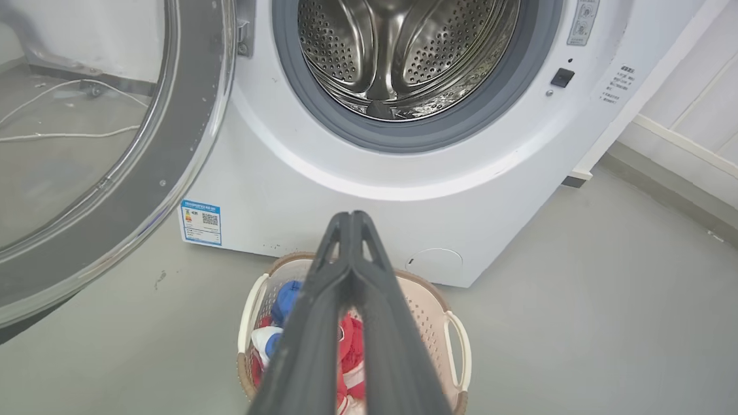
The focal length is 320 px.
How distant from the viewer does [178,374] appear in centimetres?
47.2

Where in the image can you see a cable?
[30,137]

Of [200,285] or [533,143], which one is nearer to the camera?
[533,143]

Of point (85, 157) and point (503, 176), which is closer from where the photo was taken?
point (85, 157)

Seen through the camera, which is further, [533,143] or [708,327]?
[708,327]

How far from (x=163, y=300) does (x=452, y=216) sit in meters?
0.53

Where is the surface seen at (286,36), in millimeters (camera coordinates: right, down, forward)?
(-102, -212, 386)

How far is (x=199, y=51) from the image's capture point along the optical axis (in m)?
0.26

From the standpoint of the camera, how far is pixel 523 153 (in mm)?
488

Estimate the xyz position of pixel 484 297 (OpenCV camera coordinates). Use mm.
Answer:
(266, 209, 758)

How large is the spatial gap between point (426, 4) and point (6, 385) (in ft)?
3.24

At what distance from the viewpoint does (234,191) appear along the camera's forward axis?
52.1 centimetres

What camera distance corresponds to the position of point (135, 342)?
488 mm

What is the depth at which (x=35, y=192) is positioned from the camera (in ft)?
0.71

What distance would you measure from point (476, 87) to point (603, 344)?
2.238 ft

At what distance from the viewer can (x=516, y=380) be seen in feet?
2.05

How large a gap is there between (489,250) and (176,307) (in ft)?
1.91

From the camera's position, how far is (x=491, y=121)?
0.47 metres
